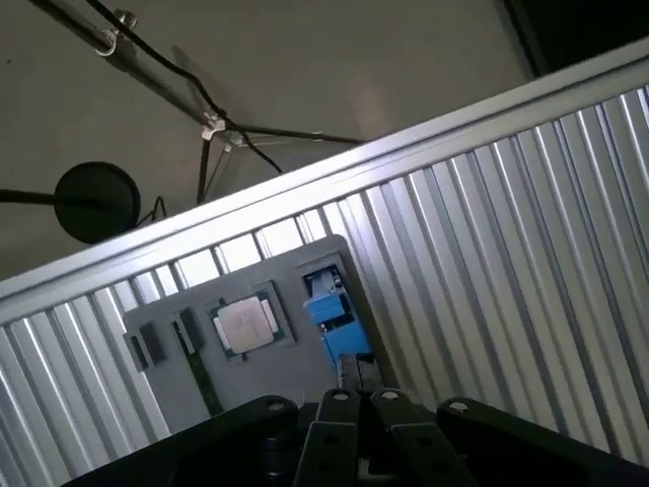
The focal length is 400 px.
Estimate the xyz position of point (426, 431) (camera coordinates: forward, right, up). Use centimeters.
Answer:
(8.5, 2.2, -3.9)

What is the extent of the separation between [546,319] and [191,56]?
1.146m

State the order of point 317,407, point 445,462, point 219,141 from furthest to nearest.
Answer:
point 219,141
point 317,407
point 445,462

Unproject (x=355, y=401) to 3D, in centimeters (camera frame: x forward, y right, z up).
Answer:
(10.3, 0.8, -3.9)

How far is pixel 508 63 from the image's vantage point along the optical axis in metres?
1.144

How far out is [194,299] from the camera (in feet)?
1.143

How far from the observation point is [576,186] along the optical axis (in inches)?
14.09

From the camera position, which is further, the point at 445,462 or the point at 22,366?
the point at 22,366

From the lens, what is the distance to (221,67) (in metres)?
1.139

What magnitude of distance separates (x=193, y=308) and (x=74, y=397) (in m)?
0.142

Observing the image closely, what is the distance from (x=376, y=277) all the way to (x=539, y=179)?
0.169 meters

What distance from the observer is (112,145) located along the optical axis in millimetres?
1164

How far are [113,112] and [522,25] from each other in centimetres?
117.0

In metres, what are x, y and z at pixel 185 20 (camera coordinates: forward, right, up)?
(1.129, -0.394, 0.648)

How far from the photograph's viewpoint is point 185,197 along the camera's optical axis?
3.846ft

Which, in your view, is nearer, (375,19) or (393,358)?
(393,358)

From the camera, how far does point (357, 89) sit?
114.5 centimetres

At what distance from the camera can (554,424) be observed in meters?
0.365

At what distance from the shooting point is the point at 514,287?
359 millimetres

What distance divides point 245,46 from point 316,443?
1.242 m

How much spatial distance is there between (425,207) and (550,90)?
0.150m

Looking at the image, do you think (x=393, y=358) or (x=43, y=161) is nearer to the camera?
(x=393, y=358)

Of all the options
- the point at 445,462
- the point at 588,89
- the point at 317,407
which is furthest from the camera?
the point at 588,89
